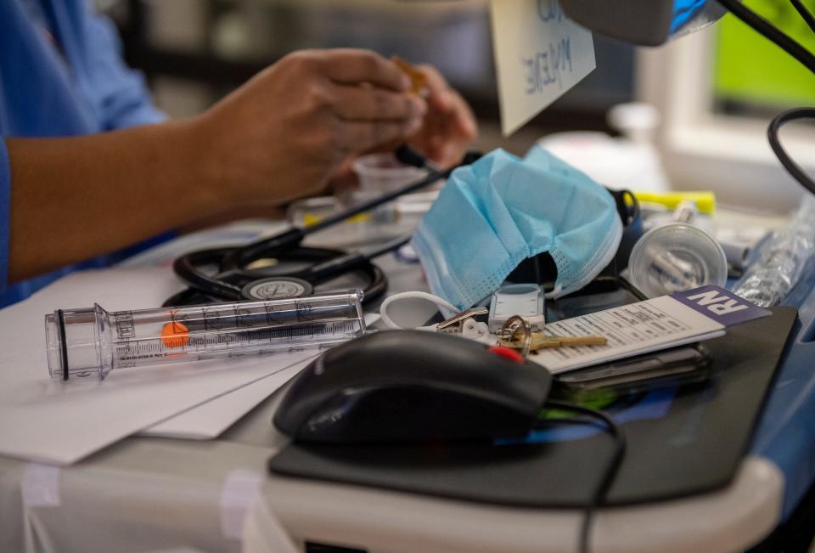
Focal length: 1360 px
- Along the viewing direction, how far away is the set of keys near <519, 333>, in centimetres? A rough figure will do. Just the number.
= 61
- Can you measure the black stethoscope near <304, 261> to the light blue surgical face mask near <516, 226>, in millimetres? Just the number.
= 170
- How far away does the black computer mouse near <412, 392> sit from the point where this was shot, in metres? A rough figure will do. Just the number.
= 0.54
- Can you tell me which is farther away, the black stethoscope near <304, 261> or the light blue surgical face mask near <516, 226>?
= black stethoscope
